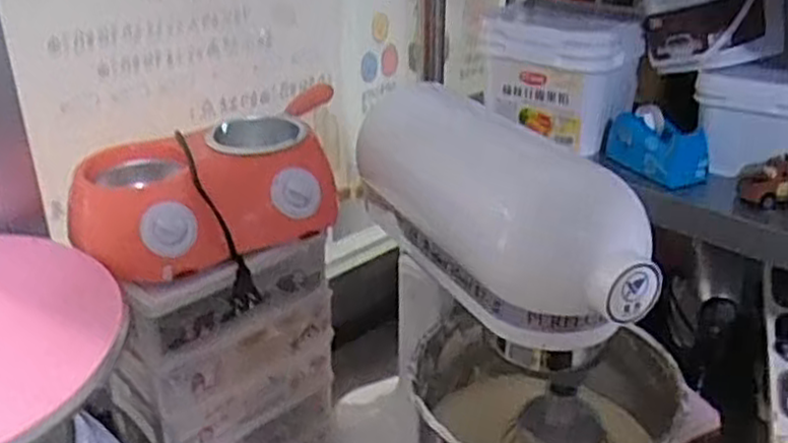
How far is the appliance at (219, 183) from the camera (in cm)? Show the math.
Edge pixels: (69, 237), (327, 157)
Actual span: about 25.2 cm
Span in pixels = sqrt((327 - 69)^2 + (237 - 157)^2) = 270 px
Focal length: about 780 px
Distance = focal length * actual span / span in pixels = 780 * 25.2 / 270 = 72.8 cm
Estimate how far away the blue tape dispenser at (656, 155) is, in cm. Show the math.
Edge pixels: (604, 137), (708, 166)
Actual span: about 11.6 cm
Span in pixels = sqrt((708 - 604)^2 + (166 - 137)^2) = 108 px
Distance = focal length * actual span / span in pixels = 780 * 11.6 / 108 = 83.8 cm
